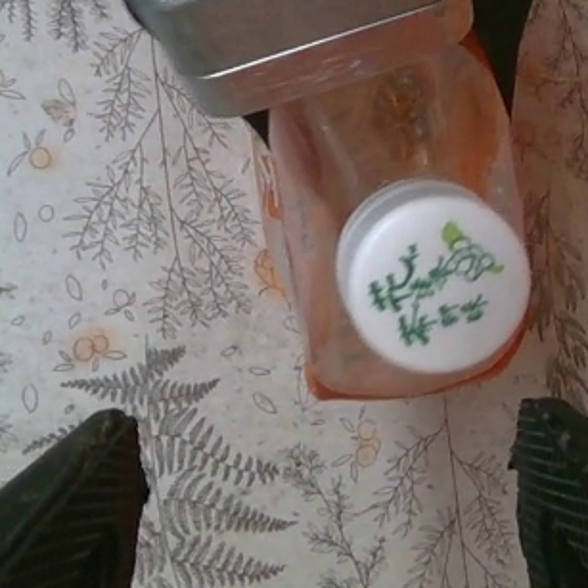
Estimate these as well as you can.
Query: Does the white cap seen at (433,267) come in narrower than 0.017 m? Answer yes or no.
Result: No
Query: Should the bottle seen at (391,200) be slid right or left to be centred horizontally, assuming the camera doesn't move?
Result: Left
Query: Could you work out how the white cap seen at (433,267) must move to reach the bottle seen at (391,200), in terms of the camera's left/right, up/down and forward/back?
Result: 0.006 m left, 0.010 m up, 0.003 m forward
